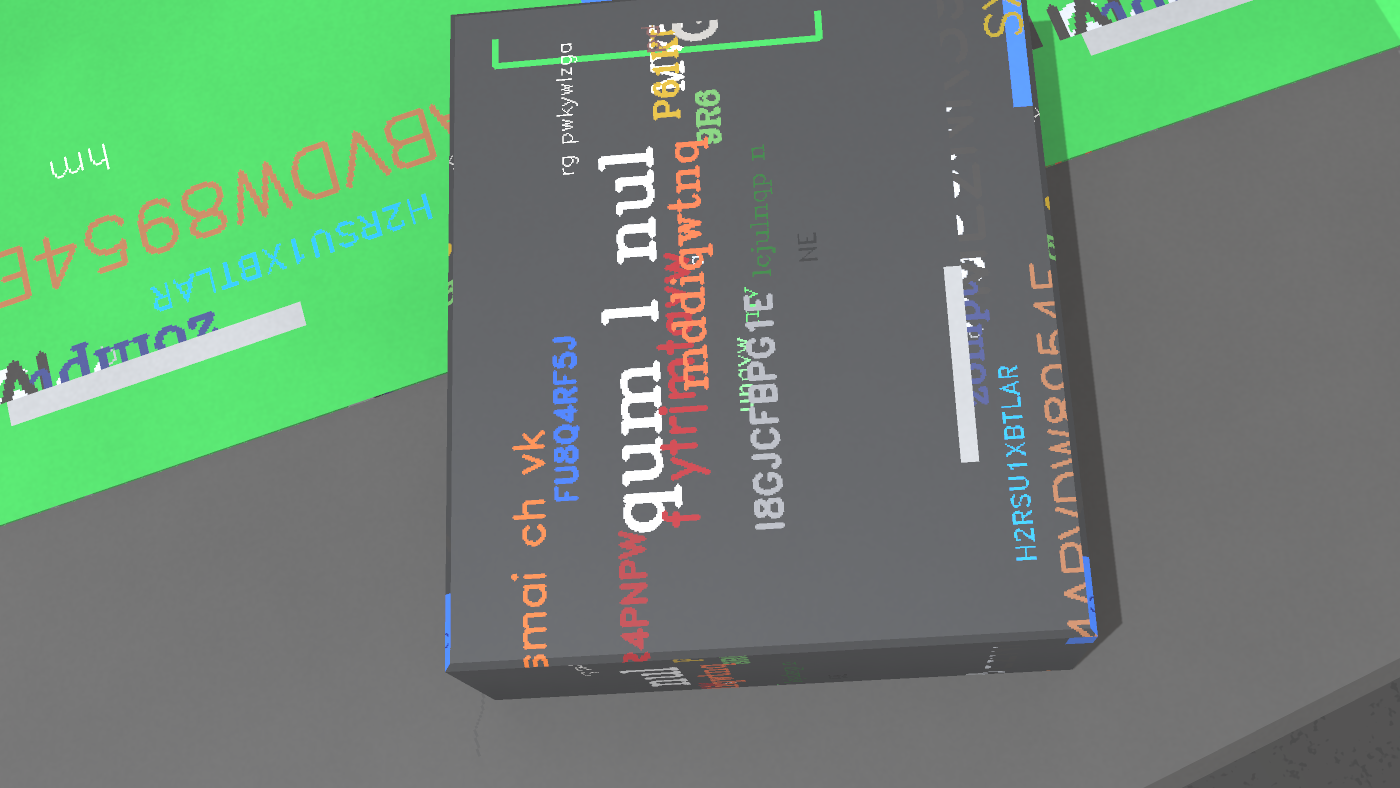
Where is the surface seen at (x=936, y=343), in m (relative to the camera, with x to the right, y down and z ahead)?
(0.027, -0.006, 0.189)

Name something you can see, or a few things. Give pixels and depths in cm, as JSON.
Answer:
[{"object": "box", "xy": [754, 350], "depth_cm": 19.1}]

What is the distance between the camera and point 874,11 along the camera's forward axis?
7.97 inches

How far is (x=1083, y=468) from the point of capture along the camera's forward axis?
0.691 feet

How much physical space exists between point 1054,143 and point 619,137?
6.2cm

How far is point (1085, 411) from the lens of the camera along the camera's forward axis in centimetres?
21.3

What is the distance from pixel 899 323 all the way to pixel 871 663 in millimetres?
39

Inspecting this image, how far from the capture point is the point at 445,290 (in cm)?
22.7

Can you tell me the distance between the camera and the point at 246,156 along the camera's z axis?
0.236m

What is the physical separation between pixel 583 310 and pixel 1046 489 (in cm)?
5.7

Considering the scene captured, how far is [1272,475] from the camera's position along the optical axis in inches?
8.18

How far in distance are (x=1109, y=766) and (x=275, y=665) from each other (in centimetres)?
10.6

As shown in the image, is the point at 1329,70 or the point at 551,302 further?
the point at 1329,70

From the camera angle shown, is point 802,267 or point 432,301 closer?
point 802,267

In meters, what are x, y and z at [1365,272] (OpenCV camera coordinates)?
(0.086, -0.016, 0.214)

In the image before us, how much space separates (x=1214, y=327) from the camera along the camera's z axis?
0.703 feet

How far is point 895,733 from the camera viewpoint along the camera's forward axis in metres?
0.203

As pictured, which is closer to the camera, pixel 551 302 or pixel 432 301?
pixel 551 302
